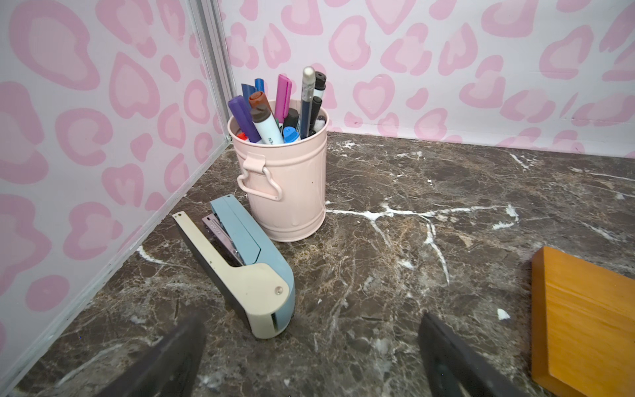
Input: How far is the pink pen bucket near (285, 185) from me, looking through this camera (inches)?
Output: 7.9 inches
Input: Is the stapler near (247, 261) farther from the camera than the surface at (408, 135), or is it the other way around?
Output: the surface at (408, 135)
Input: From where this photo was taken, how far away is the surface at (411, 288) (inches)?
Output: 8.3 inches
